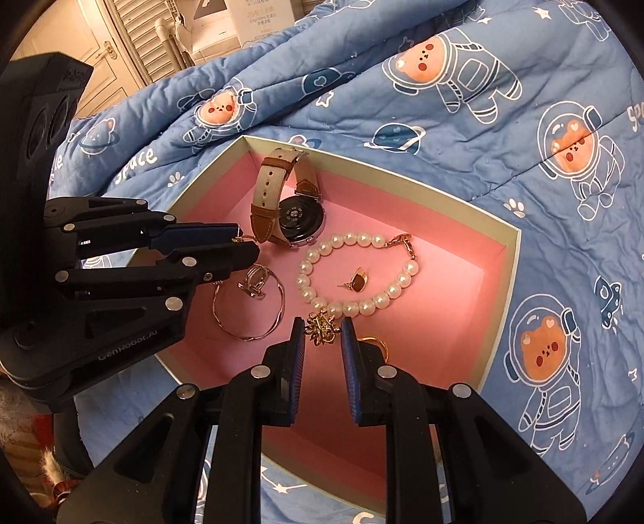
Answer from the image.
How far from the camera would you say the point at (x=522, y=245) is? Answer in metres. Looks like 0.141 m.
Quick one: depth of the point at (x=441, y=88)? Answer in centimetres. Roughly 14.4 cm.
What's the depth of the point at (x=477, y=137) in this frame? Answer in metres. It's about 0.159 m away.
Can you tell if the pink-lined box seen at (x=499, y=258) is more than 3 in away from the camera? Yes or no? Yes
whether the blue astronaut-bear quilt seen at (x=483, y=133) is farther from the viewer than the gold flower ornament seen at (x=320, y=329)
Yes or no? Yes
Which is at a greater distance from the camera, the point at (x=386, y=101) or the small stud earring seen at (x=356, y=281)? Farther: the point at (x=386, y=101)
